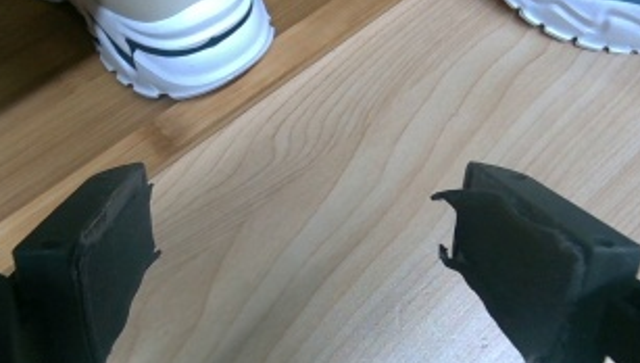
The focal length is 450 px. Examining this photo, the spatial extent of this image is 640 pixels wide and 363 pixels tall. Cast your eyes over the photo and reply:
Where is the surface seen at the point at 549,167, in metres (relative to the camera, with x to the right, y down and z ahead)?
(0.111, -0.006, 0.232)

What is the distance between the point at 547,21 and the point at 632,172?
0.090 meters

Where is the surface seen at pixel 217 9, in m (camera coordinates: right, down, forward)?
(-0.045, -0.075, 0.197)

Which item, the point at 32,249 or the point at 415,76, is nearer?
the point at 32,249

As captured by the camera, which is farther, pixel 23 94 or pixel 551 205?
pixel 23 94

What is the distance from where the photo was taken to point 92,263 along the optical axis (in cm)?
7.3

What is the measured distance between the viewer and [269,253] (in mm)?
198

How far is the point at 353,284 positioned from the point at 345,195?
43 millimetres

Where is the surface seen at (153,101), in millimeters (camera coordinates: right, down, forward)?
(-84, -40, 222)

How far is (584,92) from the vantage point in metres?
0.256

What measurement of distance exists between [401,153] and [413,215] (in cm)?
3.3

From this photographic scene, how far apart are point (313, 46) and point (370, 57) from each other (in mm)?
33

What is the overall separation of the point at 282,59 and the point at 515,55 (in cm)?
13.0

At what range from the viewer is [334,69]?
247mm

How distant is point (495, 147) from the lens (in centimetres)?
23.5

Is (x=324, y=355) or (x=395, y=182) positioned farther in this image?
(x=395, y=182)

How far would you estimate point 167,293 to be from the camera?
0.606ft

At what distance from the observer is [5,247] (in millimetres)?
176

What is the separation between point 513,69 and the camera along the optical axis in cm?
25.8

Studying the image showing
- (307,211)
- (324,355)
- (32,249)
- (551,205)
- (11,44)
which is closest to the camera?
(32,249)

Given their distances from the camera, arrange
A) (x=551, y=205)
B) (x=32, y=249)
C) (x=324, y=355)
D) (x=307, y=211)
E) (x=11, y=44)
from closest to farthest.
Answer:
(x=32, y=249), (x=551, y=205), (x=324, y=355), (x=307, y=211), (x=11, y=44)

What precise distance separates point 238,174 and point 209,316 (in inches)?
2.65

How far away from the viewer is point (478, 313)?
196 millimetres
